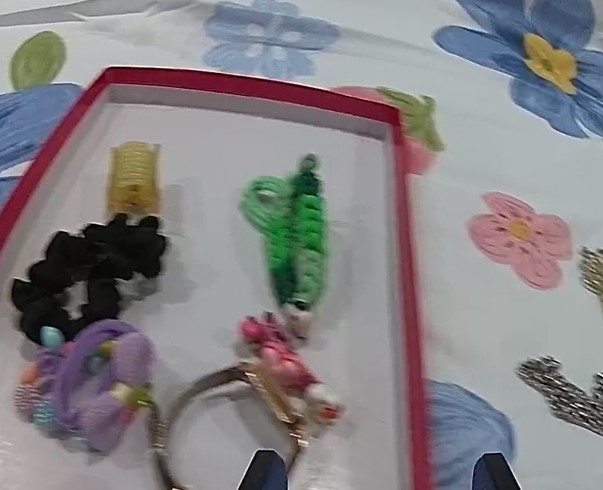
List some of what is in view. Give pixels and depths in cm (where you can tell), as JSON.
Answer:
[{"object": "green woven band", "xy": [295, 233]}, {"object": "black scrunchie", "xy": [85, 273], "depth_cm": 22.0}, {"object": "red-rimmed tray", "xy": [414, 328], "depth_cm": 21.0}, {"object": "purple clip", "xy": [101, 376], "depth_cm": 17.7}, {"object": "watch", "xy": [236, 423], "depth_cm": 19.2}, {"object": "pink clip", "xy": [284, 364], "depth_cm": 19.7}]

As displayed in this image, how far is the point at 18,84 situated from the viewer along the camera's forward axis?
317 mm

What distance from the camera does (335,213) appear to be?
0.937 feet

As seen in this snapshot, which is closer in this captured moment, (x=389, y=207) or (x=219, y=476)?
(x=219, y=476)

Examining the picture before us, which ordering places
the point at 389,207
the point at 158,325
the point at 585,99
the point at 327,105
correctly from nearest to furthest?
the point at 158,325 → the point at 389,207 → the point at 327,105 → the point at 585,99

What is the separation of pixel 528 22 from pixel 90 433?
0.57 metres

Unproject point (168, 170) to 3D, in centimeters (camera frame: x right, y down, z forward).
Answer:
(-8.1, -4.7, 28.9)

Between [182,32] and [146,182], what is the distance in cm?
20.2

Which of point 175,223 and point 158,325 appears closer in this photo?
point 158,325

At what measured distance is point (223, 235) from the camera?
26.2cm

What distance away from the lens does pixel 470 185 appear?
1.063ft

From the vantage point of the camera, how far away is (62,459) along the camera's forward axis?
6.68 inches

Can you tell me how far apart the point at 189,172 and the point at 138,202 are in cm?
4.8

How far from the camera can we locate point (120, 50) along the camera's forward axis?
1.183ft

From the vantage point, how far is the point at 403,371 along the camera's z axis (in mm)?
212

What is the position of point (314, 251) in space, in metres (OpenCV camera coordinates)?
(0.006, 0.003, 0.225)

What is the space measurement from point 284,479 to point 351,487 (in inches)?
3.37

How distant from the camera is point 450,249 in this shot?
282mm
